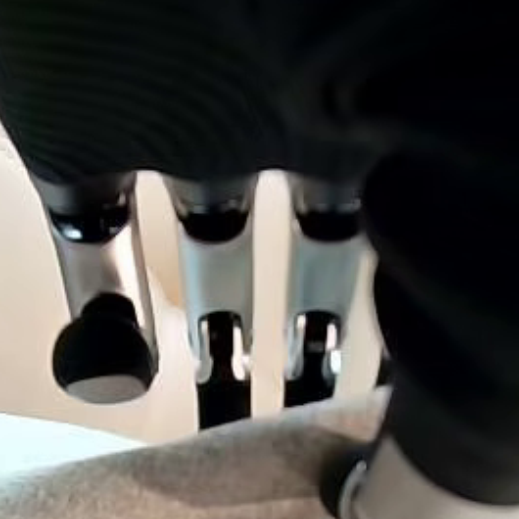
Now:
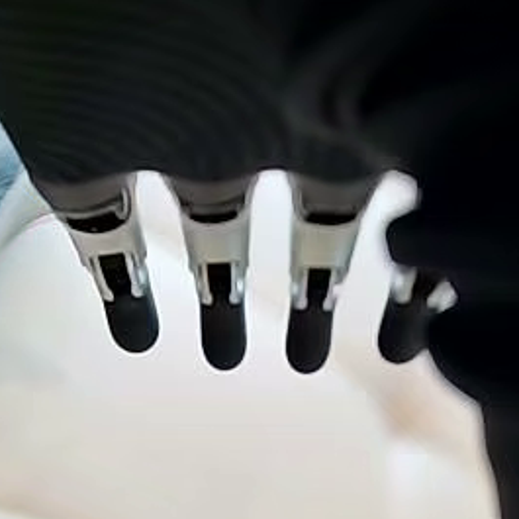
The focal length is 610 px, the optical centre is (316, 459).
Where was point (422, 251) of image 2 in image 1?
on the gripper
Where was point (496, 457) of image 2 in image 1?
on the gripper
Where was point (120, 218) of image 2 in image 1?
on the gripper
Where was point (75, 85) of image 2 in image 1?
on the gripper
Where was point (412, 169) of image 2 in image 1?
on the gripper
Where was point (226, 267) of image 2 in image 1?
on the gripper
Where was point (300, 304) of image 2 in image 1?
on the gripper
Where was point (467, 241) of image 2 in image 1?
on the gripper
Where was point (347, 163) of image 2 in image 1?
on the gripper
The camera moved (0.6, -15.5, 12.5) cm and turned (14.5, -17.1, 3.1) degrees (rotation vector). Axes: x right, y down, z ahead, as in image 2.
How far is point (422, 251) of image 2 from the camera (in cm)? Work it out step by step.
Same point in image 1: it moves with the camera, so can't triangulate
Depth by eye ≈ 6.3 cm
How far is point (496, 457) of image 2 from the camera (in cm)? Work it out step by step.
Same point in image 1: it moves with the camera, so can't triangulate
Depth by eye ≈ 7.0 cm
